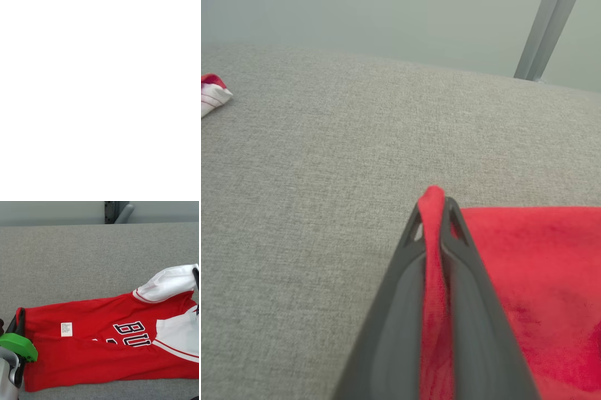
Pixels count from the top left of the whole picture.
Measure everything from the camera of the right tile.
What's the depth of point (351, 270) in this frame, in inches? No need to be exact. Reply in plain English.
Point (351, 270) appears at a camera distance of 5 inches.
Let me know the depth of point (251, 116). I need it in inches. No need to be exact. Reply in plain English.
From where the picture was taken, point (251, 116) is about 8 inches away.
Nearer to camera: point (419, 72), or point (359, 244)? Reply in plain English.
Between point (359, 244) and point (419, 72), the nearer to the camera turns out to be point (359, 244).
